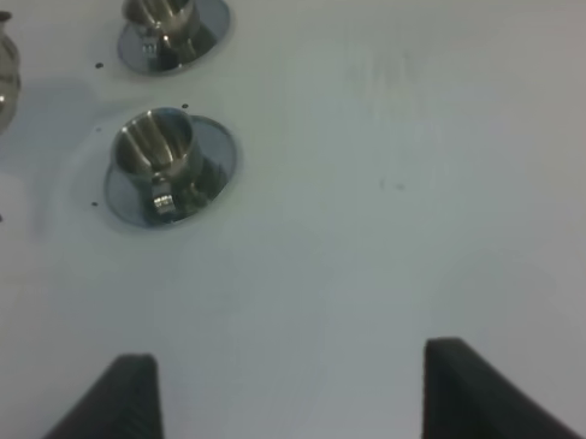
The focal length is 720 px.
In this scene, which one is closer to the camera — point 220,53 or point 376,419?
point 376,419

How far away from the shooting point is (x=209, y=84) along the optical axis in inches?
21.68

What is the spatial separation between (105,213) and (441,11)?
0.286 meters

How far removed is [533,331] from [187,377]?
0.188 m

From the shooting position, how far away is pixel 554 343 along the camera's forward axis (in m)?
0.381

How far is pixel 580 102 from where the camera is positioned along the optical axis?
0.467 meters

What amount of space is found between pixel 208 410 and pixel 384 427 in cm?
9.4

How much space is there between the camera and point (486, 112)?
1.568 feet

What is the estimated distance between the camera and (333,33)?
555 mm

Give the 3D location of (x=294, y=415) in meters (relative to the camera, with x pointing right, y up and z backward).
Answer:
(0.000, -0.102, -0.385)

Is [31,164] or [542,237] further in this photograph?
[31,164]

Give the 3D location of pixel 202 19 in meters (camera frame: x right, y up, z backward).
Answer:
(-0.073, 0.163, -0.584)

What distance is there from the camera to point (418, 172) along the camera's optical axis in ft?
1.513

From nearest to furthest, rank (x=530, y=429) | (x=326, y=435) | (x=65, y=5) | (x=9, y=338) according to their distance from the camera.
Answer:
1. (x=530, y=429)
2. (x=326, y=435)
3. (x=9, y=338)
4. (x=65, y=5)

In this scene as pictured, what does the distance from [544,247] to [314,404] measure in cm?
15.4

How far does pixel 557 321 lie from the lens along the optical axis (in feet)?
1.270

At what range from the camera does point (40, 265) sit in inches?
18.93

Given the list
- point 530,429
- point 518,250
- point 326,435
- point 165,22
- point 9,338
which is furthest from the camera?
point 165,22

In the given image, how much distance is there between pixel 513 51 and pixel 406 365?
0.241 m

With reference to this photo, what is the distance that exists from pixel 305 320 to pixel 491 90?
0.665ft

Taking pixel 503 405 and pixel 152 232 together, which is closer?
pixel 503 405

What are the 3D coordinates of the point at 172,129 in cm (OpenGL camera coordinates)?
(-7.8, 5.8, -46.2)

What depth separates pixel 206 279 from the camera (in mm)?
447
